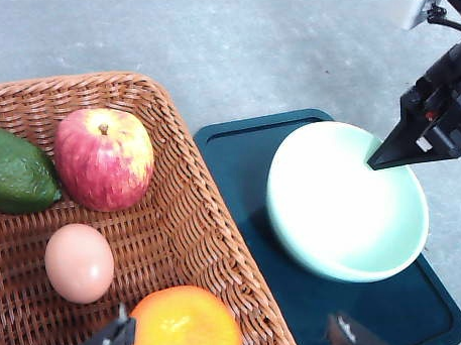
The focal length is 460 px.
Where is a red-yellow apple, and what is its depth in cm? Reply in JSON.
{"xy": [103, 145], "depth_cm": 31.6}
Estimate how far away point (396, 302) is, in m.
0.403
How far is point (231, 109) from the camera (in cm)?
48.3
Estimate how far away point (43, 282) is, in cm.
33.0
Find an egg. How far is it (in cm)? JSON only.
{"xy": [78, 261], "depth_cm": 30.1}
